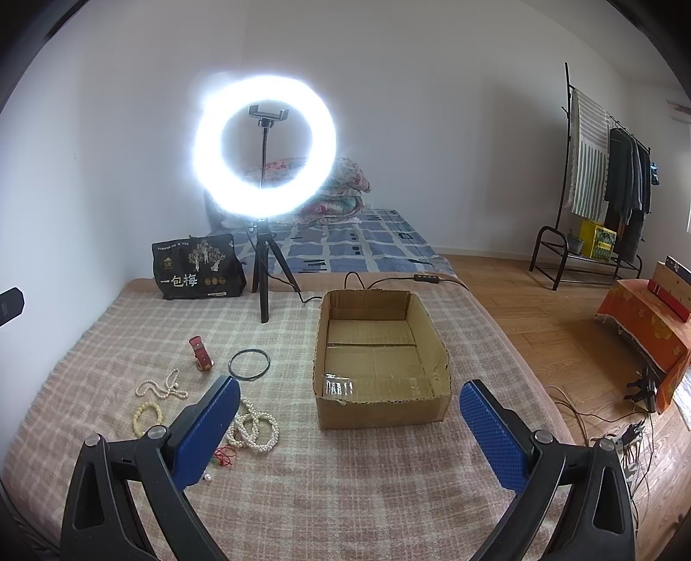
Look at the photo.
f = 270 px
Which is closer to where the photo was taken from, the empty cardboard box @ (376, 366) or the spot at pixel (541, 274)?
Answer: The empty cardboard box @ (376, 366) is closest.
